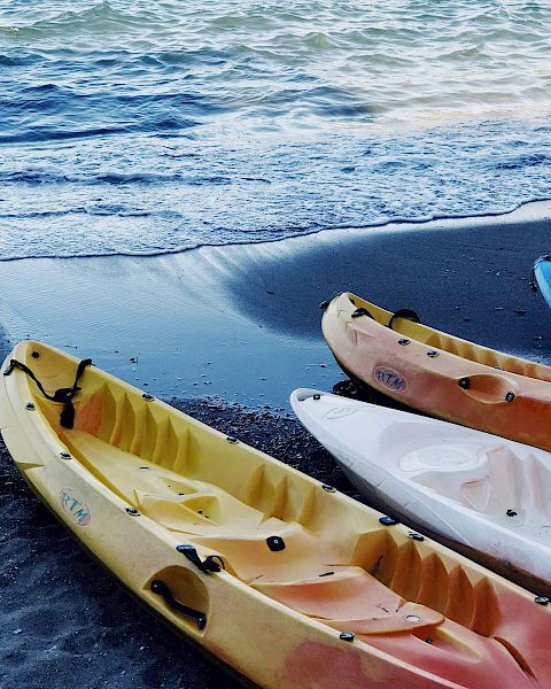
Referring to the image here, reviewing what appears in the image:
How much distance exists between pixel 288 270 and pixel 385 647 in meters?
4.65

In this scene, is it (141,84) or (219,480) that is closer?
(219,480)

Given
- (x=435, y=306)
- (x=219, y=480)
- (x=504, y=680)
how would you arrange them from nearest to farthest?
(x=504, y=680)
(x=219, y=480)
(x=435, y=306)

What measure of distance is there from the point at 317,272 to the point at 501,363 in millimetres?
2420

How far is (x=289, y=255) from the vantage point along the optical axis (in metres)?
7.94

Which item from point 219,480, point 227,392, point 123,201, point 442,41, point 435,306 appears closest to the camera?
point 219,480

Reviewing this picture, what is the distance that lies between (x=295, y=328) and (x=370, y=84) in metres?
8.77

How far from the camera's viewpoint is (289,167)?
10336 mm

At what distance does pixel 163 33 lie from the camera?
1752 centimetres

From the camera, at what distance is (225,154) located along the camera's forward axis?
10.8m

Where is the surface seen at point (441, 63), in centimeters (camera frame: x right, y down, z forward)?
(279, -472, 1591)

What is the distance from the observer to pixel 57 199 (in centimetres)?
930

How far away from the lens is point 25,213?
8.91 metres

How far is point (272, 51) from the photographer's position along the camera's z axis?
16.5 meters

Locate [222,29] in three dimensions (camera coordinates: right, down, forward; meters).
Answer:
(-1.00, -5.90, 17.73)

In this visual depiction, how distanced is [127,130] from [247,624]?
9.52 metres

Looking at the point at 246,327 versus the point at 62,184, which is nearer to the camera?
the point at 246,327

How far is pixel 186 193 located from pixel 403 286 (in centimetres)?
313

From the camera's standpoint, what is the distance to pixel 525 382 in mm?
4973

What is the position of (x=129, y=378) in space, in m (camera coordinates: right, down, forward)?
(-0.92, 0.21, 5.94)

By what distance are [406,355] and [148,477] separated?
5.58ft

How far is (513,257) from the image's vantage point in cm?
780
